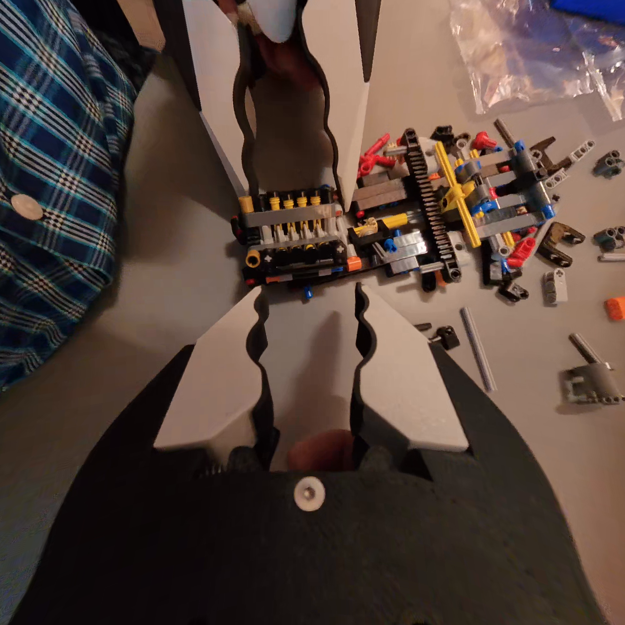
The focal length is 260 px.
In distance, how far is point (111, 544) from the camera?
4.3 centimetres

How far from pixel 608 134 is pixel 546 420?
0.224m

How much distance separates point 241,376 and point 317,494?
39 millimetres

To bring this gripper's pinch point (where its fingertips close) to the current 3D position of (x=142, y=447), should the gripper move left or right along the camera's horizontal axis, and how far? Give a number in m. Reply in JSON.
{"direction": "left", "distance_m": 0.040}

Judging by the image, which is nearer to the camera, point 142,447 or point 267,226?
point 142,447

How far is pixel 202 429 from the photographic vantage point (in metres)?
0.064

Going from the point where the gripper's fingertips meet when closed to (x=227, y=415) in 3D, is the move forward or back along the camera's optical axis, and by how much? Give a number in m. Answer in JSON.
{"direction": "back", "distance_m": 0.085}

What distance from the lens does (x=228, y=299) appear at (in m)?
0.176

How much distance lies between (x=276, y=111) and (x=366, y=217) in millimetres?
110

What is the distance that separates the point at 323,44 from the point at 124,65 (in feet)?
0.810

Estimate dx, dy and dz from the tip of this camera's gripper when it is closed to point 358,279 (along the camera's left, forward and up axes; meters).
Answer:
(-0.031, 0.028, 0.008)

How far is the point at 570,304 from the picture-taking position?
18.0cm

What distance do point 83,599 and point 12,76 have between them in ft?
0.592

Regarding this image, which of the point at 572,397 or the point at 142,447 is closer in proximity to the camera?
the point at 142,447

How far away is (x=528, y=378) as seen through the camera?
6.73 inches

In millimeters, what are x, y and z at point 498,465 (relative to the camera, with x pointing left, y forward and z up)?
(-41, 58, -34)

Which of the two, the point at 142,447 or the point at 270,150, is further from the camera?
the point at 270,150

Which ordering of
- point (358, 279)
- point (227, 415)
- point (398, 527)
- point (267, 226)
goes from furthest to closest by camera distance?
point (358, 279) > point (267, 226) > point (227, 415) > point (398, 527)

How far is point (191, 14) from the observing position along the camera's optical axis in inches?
4.77

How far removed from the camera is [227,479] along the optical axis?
0.168ft

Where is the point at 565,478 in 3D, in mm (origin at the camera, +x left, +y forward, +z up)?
(-155, 161, -102)

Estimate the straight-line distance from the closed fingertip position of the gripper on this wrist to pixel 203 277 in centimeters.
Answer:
7.9

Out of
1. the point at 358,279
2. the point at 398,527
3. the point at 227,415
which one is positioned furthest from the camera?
the point at 358,279

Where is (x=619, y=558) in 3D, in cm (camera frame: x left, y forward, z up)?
(-17.9, 15.3, -14.3)

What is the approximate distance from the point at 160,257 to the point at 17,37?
4.17 inches

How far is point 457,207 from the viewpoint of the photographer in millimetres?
169

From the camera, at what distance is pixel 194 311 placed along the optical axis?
174 millimetres
